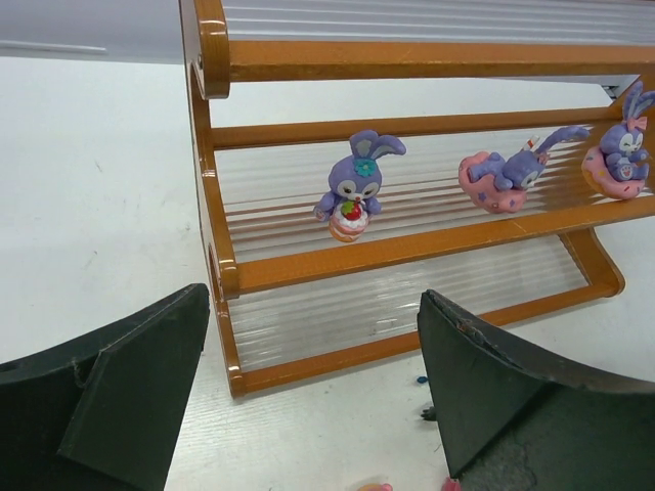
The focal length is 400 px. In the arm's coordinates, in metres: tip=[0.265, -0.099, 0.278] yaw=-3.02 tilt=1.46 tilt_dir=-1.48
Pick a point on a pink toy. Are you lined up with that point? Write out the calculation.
Pink toy: pixel (597, 174)
Spot straight below the gripper: (258, 419)
Error right in the picture ~ 0.281 m
Error up in the picture ~ 0.198 m
Picture right, in the arm's axes = (cos(yaw), sin(yaw)) = (cos(-3.02), sin(-3.02)) = (-0.993, -0.121)
Picture up, in the arm's axes = (-sin(yaw), cos(yaw)) = (0.121, -0.993)
Move = error right * picture right + error up * picture up = 0.281 * (-0.993, -0.121) + 0.198 * (0.121, -0.993) = (-0.255, -0.231) m
Target = tip + move = (0.265, -0.099) + (-0.255, -0.231) = (0.010, -0.330) m
Distance to move = sqrt((-0.255)**2 + (-0.231)**2) = 0.344 m
Lined up (within 0.02 m)? 0.344 >= 0.02, so no
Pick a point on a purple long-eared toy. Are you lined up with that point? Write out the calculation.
Purple long-eared toy: pixel (349, 204)
Spot straight below the gripper: (258, 419)
Error right in the picture ~ 0.037 m
Error up in the picture ~ 0.109 m
Picture right, in the arm's axes = (cos(yaw), sin(yaw)) = (cos(-3.02), sin(-3.02)) = (-0.993, -0.121)
Picture up, in the arm's axes = (-sin(yaw), cos(yaw)) = (0.121, -0.993)
Move = error right * picture right + error up * picture up = 0.037 * (-0.993, -0.121) + 0.109 * (0.121, -0.993) = (-0.024, -0.113) m
Target = tip + move = (0.265, -0.099) + (-0.024, -0.113) = (0.241, -0.212) m
Distance to move = sqrt((-0.024)**2 + (-0.113)**2) = 0.116 m
Lined up (within 0.02 m)? 0.116 >= 0.02, so no
